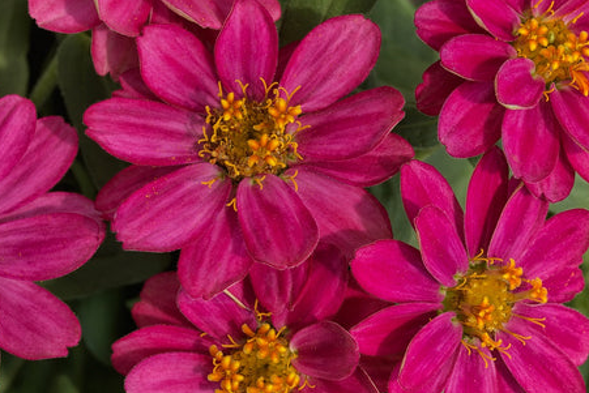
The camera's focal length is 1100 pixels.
Question: Estimate how far from the lens the pink zinnia flower at (251, 146) is. Roughly is fine.
Answer: ~183 millimeters

Question: Guess how far the magenta flower petal at (41, 246) is from the lens. Roughly is fine.
Answer: ~180 millimeters

Question: How far from the spot at pixel (109, 133) is the magenta flower petal at (41, 246)? Roughly is fine.
Answer: ~22 millimeters

Question: Less than 84 millimeters between the lens and the spot at pixel (265, 370)? Yes or no?
Answer: No

Question: Please report the distance between the lens and the spot at pixel (571, 218). Roughly is fine.
Answer: ~187 millimeters

Question: Say the depth of the spot at pixel (573, 9). Roughly is fine.
Answer: ~192 millimeters

Question: What is the distance between the camera and the spot at pixel (109, 133)? Roughly is fine.
Answer: ~174 millimeters

